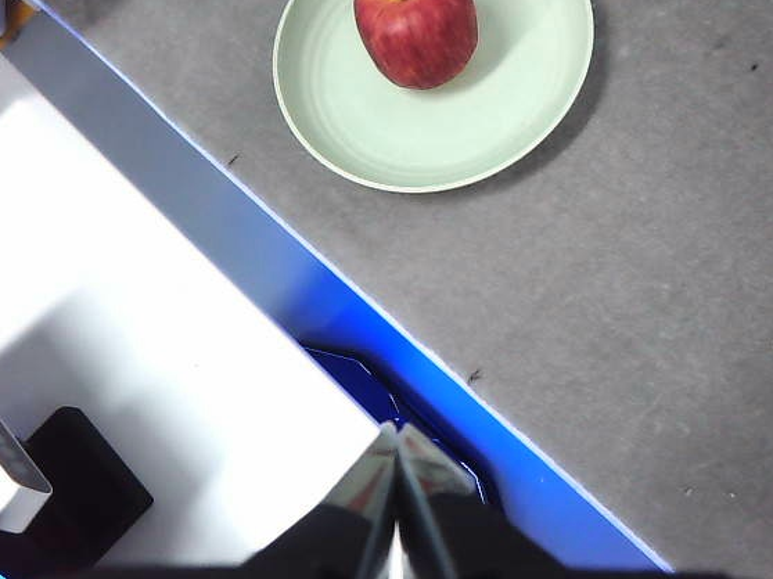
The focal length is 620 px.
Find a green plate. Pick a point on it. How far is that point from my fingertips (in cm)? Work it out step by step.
Where the fingertips would meet: pixel (398, 445), depth ≈ 13.4 cm
Green plate: pixel (392, 139), depth ≈ 40.4 cm
Forward = object depth - fingertip depth = 40.4 - 13.4 = 27.0 cm
Right of the fingertips ≈ -0.4 cm
Down from the fingertips ≈ -14.6 cm
Total distance = sqrt(forward^2 + right^2 + down^2) = sqrt(27.0^2 + (-0.4)^2 + (-14.6)^2) = 30.7 cm
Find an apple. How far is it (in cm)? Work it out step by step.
Location: (420, 36)
Edges: (363, 41), (477, 41)
Apparent size = 477 - 363 = 114 px
True size ≈ 6.8 cm
Distance from the camera = focal length * true size / apparent size = 620 * 6.8 / 114 = 37.0 cm
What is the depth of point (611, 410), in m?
0.349
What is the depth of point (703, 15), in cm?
38.7
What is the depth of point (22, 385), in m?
0.413
